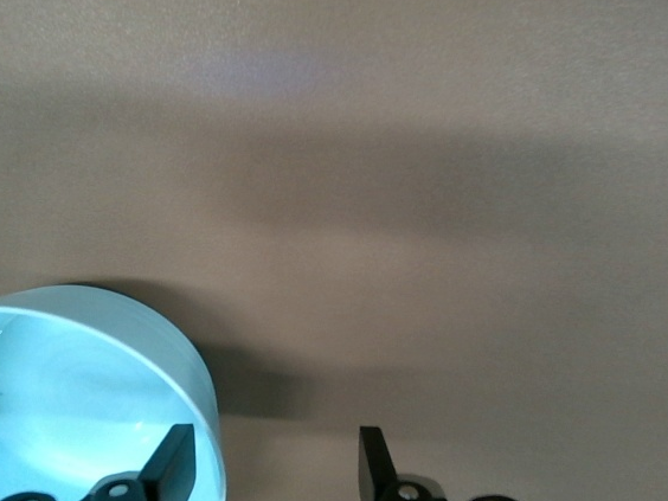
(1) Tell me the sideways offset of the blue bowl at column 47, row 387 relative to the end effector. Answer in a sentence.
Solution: Lining my fingers up with the blue bowl at column 47, row 387 takes a sideways move of 93 mm left.
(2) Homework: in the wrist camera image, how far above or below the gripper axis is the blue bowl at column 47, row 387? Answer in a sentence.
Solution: In gripper coordinates, the vertical delta from the gripper's pointing axis to the blue bowl at column 47, row 387 is 16 mm up.
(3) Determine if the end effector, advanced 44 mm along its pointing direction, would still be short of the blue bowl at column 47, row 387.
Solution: No
